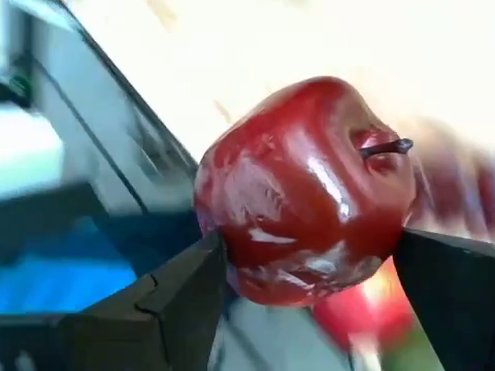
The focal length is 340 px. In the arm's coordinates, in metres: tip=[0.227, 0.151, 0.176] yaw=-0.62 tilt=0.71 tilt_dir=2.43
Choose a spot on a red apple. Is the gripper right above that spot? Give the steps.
Red apple: pixel (303, 191)
Going straight down, the gripper lands at: (311, 243)
Offset right in the image ~ 0.001 m
Offset up in the image ~ 0.021 m
Image right, in the arm's axes = (cos(yaw), sin(yaw)) = (cos(-0.62), sin(-0.62)) = (0.814, -0.581)
Image up, in the arm's axes = (-sin(yaw), cos(yaw)) = (0.581, 0.814)
Move = offset right * image right + offset up * image up = 0.001 * (0.814, -0.581) + 0.021 * (0.581, 0.814) = (0.013, 0.017) m
New position = tip + move = (0.227, 0.151) + (0.013, 0.017) = (0.240, 0.168) m
Distance to move = sqrt(0.013**2 + 0.017**2) = 0.021 m
Lined up (within 0.02 m)? 0.021 >= 0.02, so no
